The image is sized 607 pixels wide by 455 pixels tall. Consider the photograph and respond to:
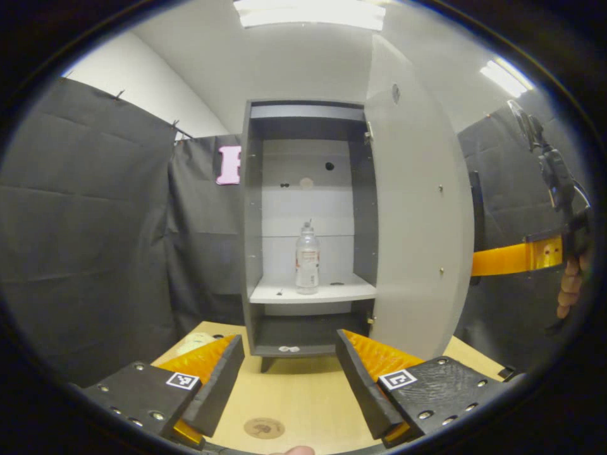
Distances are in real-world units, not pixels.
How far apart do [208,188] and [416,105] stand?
1264 mm

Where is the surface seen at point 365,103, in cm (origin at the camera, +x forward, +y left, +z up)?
(52.9, -21.5, 46.2)

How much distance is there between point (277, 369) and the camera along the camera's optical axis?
22.18 inches

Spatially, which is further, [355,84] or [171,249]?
[355,84]

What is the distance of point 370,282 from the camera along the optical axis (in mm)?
604

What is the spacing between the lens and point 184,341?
655 mm

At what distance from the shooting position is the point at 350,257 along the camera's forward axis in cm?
83.5

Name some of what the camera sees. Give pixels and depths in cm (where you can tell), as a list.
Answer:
- cabinet door (418, 220): 35.3 cm
- grey cabinet (265, 297): 53.4 cm
- round brown coaster (265, 428)
- clear plastic bottle (306, 259)

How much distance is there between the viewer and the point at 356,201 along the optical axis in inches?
30.67

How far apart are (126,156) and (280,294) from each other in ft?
3.787

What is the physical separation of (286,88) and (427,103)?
8.530 feet

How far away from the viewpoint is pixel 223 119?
2.682m

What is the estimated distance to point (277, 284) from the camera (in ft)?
2.203

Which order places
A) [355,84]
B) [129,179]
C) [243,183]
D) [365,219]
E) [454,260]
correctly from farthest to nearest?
1. [355,84]
2. [129,179]
3. [365,219]
4. [243,183]
5. [454,260]

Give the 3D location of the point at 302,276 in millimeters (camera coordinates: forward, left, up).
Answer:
(566, 2, -160)

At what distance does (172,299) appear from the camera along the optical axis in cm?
105.5

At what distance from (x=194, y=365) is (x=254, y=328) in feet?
1.800

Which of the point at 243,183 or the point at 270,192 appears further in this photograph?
the point at 270,192
